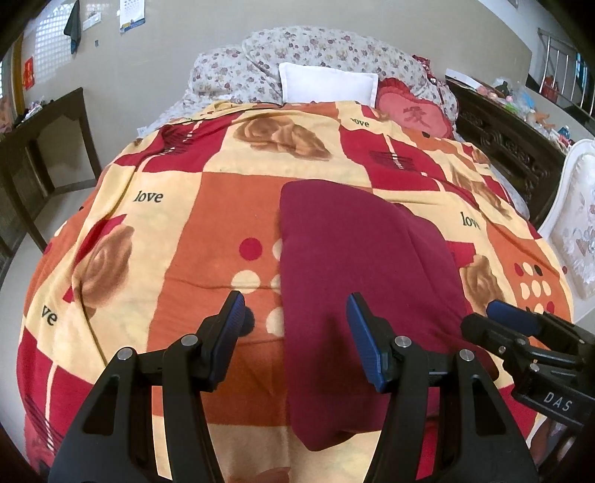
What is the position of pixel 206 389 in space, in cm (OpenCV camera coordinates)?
(-3.1, 5.2, 6.4)

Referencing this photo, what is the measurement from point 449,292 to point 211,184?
32.7 cm

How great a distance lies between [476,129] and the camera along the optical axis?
0.885 m

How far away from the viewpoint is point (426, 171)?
1.506 feet

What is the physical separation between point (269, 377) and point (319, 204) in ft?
0.572

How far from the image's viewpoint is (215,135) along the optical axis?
0.416 m

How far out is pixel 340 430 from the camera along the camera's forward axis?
0.112m

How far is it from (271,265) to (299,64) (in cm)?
91.7

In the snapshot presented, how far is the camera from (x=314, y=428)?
117mm

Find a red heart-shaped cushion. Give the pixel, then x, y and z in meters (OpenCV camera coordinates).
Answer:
(413, 115), at (0.510, -0.547, 0.774)

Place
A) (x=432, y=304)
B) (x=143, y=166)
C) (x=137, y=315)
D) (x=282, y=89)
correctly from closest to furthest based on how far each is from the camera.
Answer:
(x=432, y=304) < (x=137, y=315) < (x=143, y=166) < (x=282, y=89)

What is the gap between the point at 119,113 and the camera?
98.8 cm

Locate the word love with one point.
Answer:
[148, 197]

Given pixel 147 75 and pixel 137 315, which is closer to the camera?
pixel 137 315

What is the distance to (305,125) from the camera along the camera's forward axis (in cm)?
46.0

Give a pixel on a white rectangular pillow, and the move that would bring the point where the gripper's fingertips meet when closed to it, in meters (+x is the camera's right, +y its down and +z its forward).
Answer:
(327, 84), offset (0.132, -0.662, 0.610)

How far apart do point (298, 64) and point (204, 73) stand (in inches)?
15.74

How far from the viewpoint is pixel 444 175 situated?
1.506ft

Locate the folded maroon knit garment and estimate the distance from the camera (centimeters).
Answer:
[356,282], 17.4 centimeters

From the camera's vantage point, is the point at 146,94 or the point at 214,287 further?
the point at 146,94

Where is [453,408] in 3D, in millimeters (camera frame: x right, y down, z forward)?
(53, 56, 47)
